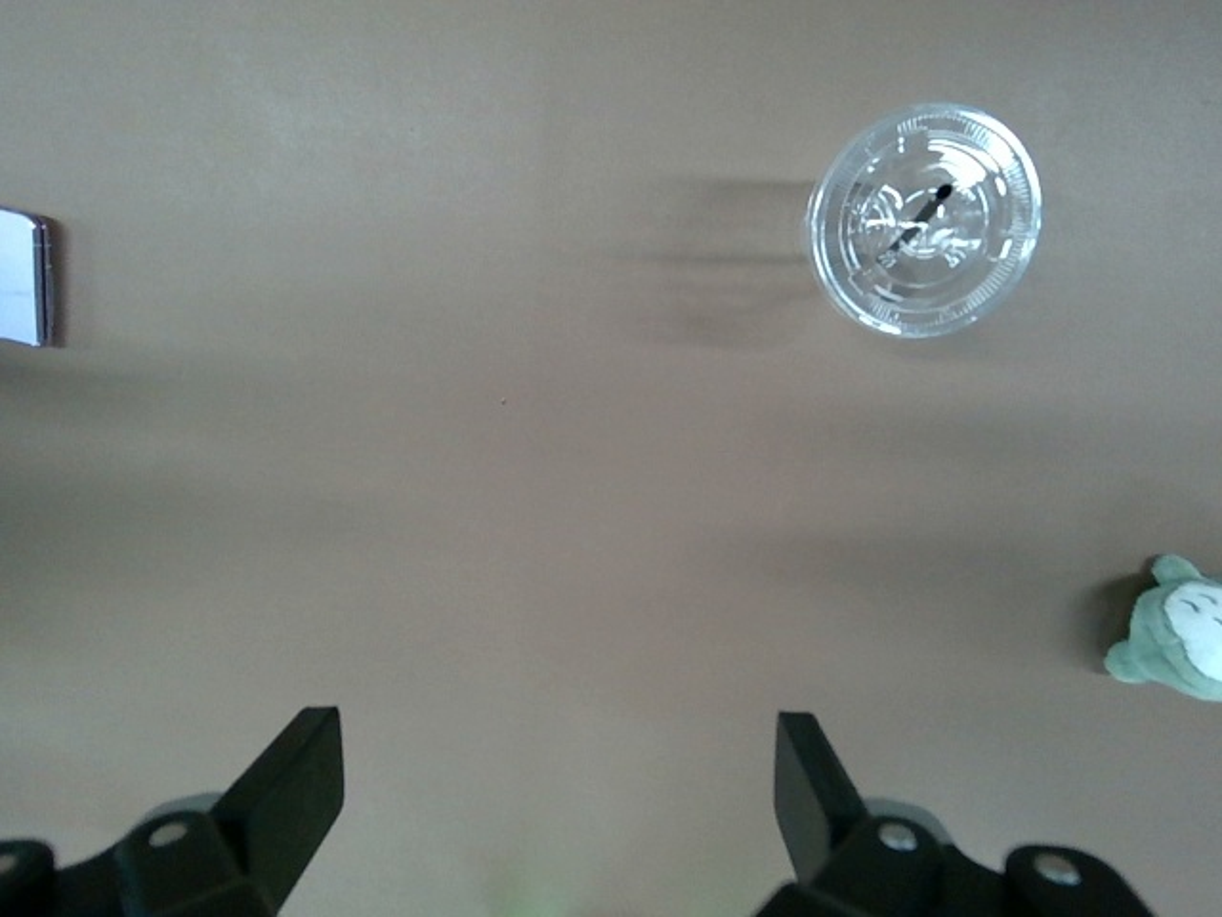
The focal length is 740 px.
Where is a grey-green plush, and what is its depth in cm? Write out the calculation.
Location: (1182, 635)
Endpoints: (1161, 685), (1189, 562)
Size in the image = sqrt((1189 - 1161)**2 + (685 - 562)**2) = 126 px
True size ~ 8.5 cm
Distance from the camera = focal length * true size / size in the image = 740 * 8.5 / 126 = 49.9 cm
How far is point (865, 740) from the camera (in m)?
0.559
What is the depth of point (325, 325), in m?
0.495
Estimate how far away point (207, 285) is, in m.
0.492
